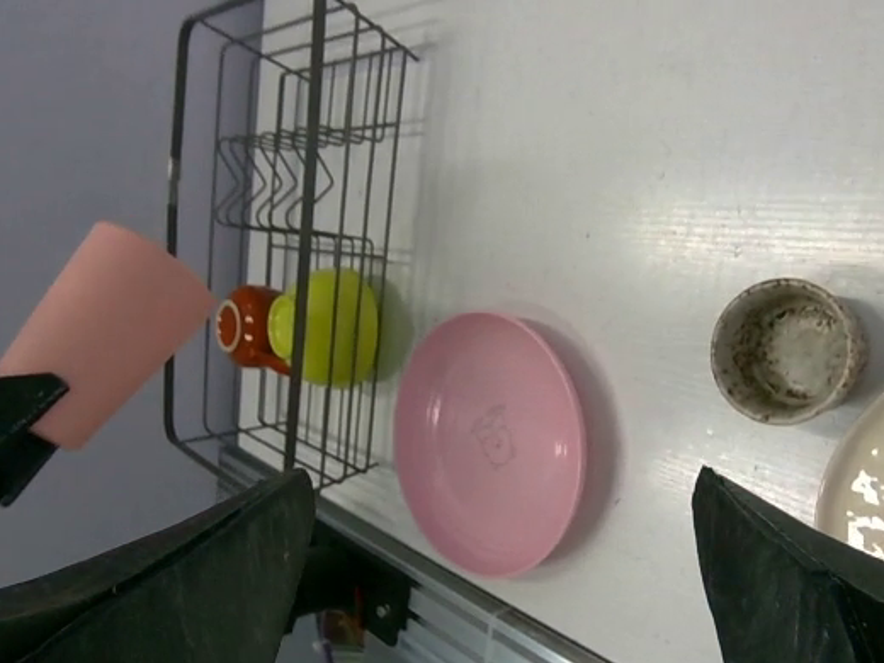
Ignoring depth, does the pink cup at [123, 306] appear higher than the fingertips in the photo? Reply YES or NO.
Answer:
YES
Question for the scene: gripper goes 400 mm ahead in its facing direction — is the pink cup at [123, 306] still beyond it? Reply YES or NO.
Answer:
NO
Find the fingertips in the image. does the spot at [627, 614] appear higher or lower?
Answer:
lower
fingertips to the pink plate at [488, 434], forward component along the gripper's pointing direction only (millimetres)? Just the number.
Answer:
233
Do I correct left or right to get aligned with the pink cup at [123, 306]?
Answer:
left
